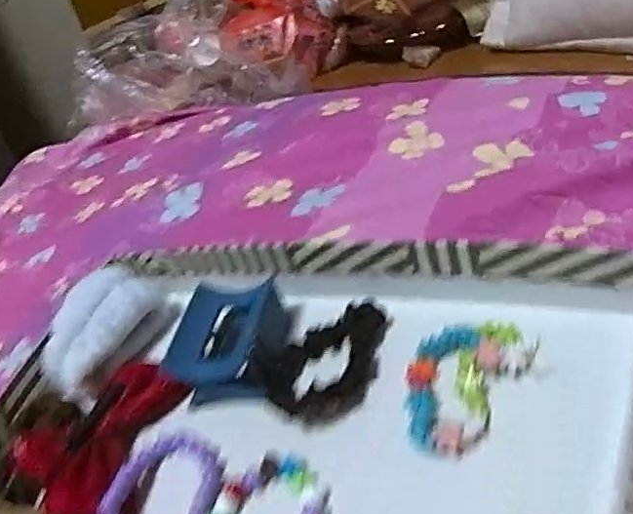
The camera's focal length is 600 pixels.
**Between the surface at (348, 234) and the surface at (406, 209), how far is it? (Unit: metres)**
0.044 meters

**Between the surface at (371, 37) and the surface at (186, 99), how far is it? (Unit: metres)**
0.265 meters

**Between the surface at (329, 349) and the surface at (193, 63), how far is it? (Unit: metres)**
0.737 meters

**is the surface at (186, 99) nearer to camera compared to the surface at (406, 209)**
nope

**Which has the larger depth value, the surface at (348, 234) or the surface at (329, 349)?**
the surface at (348, 234)

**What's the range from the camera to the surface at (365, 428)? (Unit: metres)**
0.246 meters

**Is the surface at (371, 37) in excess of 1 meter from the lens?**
nope

